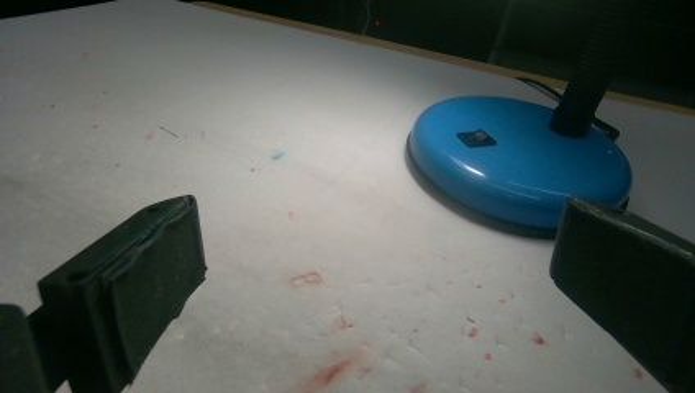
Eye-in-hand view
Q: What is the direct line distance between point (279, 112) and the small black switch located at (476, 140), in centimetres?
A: About 15.7 centimetres apart.
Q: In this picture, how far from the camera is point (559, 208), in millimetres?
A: Its depth is about 188 millimetres.
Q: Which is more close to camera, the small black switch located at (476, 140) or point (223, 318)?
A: I'd say point (223, 318).
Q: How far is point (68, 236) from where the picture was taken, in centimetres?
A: Maybe 17.4 centimetres.
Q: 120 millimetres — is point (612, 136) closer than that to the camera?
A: no
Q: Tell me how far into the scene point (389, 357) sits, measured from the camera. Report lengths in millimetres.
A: Around 139 millimetres.
